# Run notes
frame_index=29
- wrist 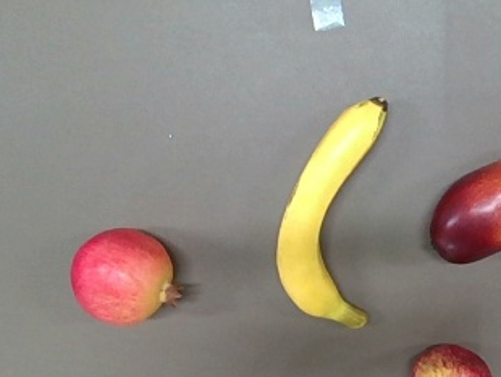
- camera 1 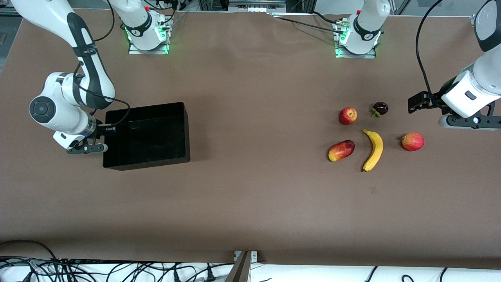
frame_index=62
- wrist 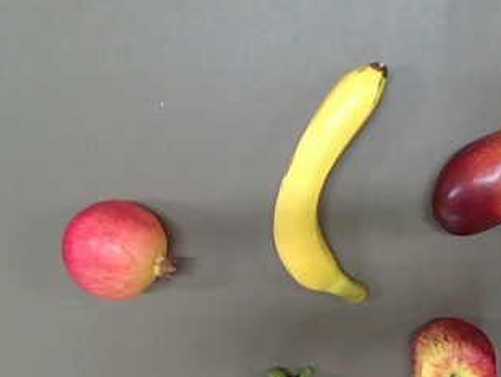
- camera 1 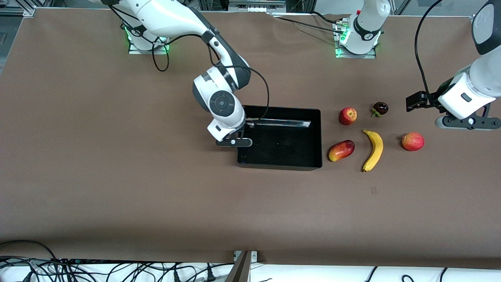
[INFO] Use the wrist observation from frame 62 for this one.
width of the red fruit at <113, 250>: 0.08m
